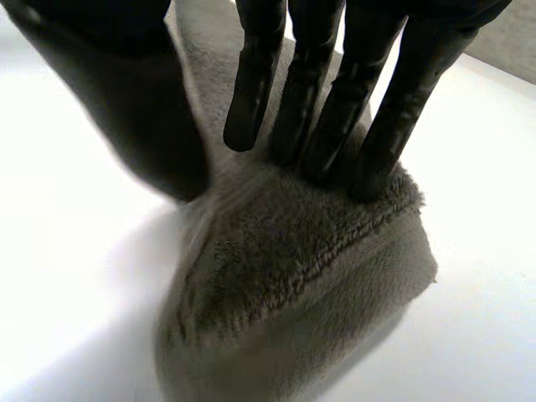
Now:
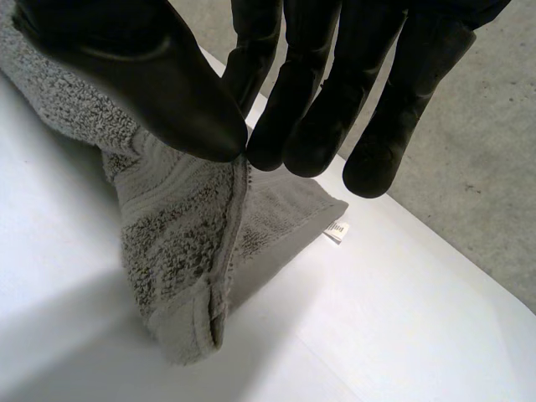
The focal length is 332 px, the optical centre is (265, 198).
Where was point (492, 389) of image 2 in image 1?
out of view
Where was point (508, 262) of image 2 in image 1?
out of view
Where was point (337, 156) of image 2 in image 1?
[517, 78]
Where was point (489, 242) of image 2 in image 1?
out of view
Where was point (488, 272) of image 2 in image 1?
out of view
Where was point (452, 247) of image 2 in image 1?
out of view
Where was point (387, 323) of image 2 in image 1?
out of view
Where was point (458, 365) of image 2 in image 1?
out of view
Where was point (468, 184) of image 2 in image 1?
out of view
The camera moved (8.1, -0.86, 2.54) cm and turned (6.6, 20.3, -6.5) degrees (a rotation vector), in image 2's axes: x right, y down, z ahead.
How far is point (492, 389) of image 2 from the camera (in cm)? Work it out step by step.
In image 1: out of view, so can't triangulate
Depth ≈ 29.1 cm
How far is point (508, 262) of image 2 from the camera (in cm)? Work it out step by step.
In image 1: out of view, so can't triangulate
Depth ≈ 60.8 cm
